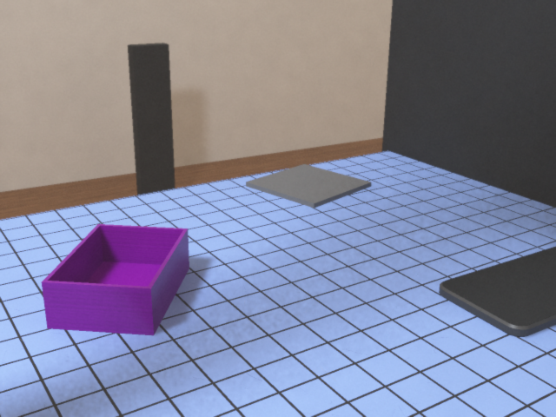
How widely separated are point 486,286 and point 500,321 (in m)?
0.05

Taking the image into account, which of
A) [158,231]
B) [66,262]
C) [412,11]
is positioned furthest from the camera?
[412,11]

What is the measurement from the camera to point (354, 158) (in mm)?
819

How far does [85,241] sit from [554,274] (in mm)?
352

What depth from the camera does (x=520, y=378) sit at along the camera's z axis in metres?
0.38

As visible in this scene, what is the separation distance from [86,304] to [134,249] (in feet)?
0.32

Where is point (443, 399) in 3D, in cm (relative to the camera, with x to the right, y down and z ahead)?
(9.2, 10.6, 36.5)

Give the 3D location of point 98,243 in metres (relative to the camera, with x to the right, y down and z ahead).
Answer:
(-0.139, 0.027, 0.508)

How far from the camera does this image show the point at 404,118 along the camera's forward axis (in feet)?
2.69

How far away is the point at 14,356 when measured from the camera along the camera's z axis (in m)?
0.40

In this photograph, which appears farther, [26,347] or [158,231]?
[158,231]

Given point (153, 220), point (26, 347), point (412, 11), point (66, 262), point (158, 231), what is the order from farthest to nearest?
point (412, 11) → point (153, 220) → point (158, 231) → point (66, 262) → point (26, 347)

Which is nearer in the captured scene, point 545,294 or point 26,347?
point 26,347

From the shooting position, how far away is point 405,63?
80.0 cm

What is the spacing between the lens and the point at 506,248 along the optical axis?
56.3cm

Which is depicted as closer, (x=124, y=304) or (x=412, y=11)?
(x=124, y=304)

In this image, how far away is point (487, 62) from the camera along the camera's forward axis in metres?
0.70

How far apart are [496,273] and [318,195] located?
0.22 meters

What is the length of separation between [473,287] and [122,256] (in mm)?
269

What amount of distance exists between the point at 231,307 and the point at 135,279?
8.3cm

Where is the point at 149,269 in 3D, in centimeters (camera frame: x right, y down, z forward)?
(-9.9, 4.7, 50.7)

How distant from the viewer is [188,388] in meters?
0.37

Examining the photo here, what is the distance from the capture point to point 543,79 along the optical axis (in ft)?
2.11
